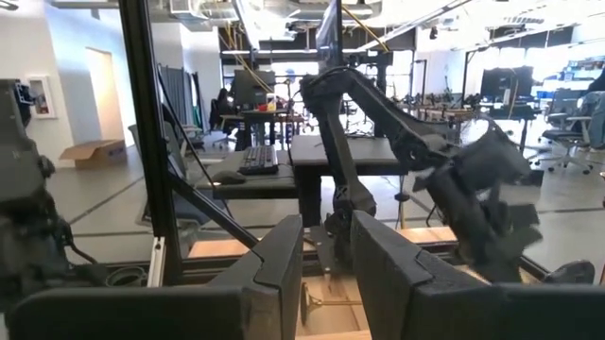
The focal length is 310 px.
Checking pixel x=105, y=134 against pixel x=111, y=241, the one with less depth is pixel x=111, y=241.
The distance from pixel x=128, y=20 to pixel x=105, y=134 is 552.9 centimeters.
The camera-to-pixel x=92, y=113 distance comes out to 488.2 centimeters.
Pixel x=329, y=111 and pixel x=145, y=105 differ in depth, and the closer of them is pixel x=145, y=105.
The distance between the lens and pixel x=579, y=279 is 56.8 centimeters.
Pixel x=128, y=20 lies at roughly 47.6 centimeters from the camera.
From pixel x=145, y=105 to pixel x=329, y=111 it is 33.4 centimeters.
